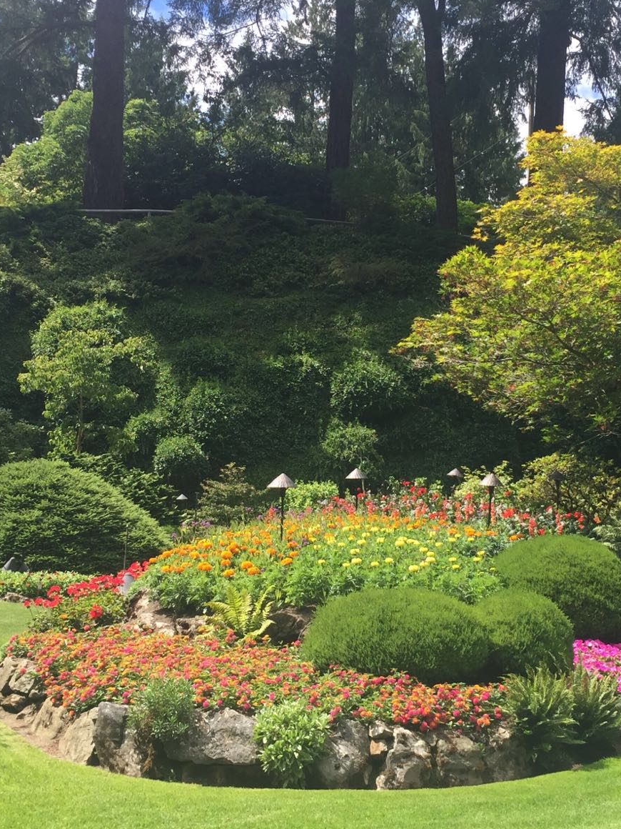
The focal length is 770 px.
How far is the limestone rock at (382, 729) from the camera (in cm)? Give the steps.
Edges: (369, 730), (393, 730)
Real span ≈ 16.6 cm
Apparent span = 393 − 369 = 24 px
Distance from the camera = focal length × real span / apparent span = 770 × 16.6 / 24 = 532.6 cm
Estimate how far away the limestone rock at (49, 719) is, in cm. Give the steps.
Edges: (51, 700), (33, 734)
Real span ≈ 28.9 cm
Apparent span = √((51 − 33)² + (734 − 700)²) = 38 px
Distance from the camera = focal length × real span / apparent span = 770 × 28.9 / 38 = 585.6 cm
